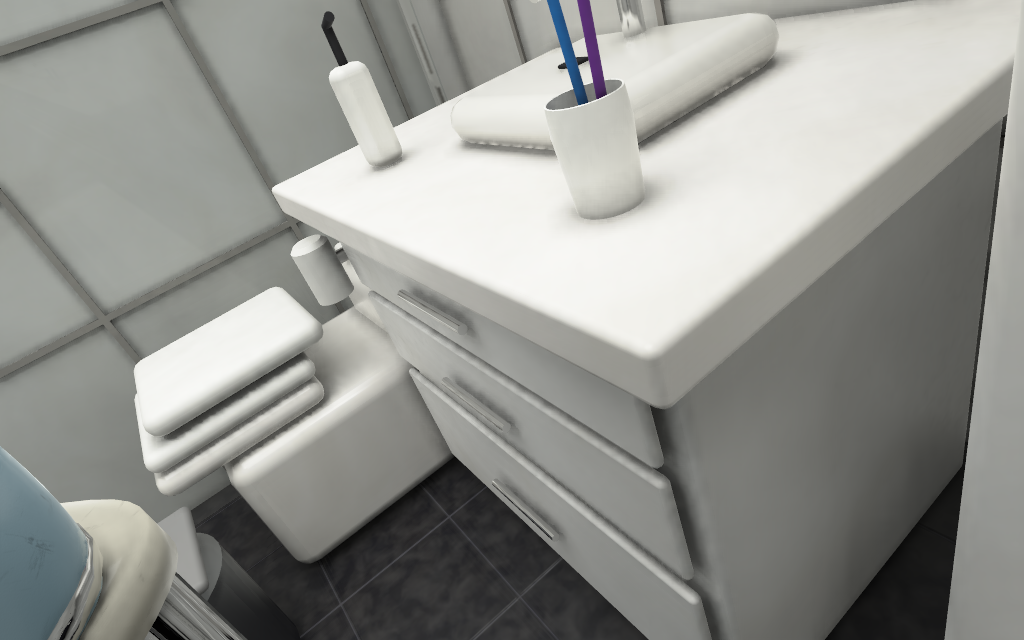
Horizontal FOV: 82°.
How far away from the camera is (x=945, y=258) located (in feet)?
2.58

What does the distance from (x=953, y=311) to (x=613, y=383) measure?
0.70m

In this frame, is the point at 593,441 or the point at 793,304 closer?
the point at 793,304

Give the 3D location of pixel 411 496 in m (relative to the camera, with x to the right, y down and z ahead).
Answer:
(-0.260, 0.456, 1.520)

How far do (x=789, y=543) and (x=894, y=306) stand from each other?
330mm

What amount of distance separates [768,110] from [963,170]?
0.963ft

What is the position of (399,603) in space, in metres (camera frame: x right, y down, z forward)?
(-0.242, 0.611, 1.267)

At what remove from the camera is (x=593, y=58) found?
0.50m

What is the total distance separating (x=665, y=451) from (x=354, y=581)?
1.01 meters

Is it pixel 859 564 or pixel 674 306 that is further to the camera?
pixel 859 564

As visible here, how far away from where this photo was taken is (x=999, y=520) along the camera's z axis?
0.42 meters

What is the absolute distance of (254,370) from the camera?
124.0cm

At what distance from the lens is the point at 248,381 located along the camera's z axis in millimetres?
1243

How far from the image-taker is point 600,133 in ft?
1.71

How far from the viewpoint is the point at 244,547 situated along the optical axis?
5.129ft

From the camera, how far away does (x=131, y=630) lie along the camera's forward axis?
8.72 inches

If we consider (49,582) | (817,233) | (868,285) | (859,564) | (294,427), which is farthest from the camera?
(294,427)

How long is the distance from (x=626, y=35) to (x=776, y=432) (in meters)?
0.63

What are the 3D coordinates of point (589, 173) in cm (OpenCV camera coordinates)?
(7.2, -13.5, 54.3)

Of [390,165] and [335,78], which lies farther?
[390,165]

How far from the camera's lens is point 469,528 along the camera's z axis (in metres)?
1.37

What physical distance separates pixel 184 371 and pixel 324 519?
45.9cm

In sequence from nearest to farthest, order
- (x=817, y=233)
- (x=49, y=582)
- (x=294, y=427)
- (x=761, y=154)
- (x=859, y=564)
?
(x=49, y=582) → (x=817, y=233) → (x=761, y=154) → (x=859, y=564) → (x=294, y=427)
